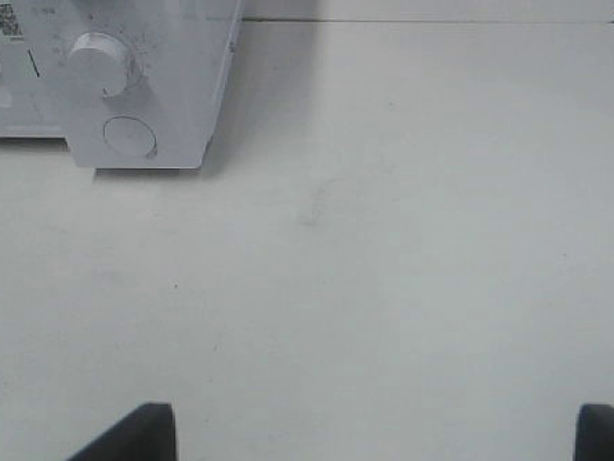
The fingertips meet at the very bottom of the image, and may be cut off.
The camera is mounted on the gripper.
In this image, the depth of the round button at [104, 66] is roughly 0.43 meters.
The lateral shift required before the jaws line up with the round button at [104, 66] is 0.16 meters to the left.
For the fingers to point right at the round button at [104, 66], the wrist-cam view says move up.
